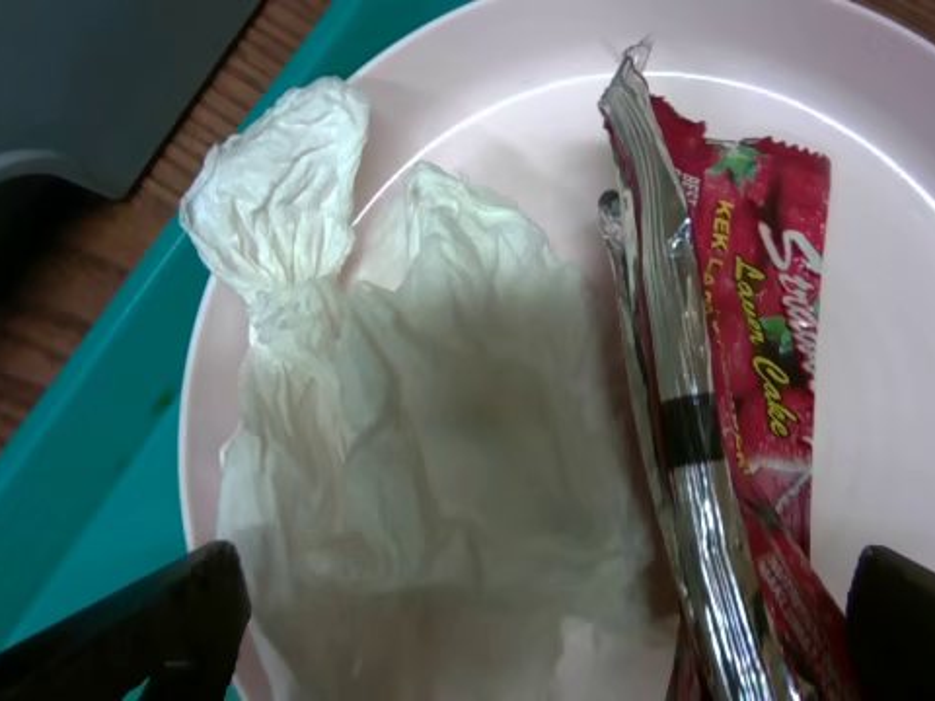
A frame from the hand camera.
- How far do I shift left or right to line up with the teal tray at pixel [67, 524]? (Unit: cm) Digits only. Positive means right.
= -10.3
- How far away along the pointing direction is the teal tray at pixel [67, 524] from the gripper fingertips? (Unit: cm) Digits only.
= 3.4
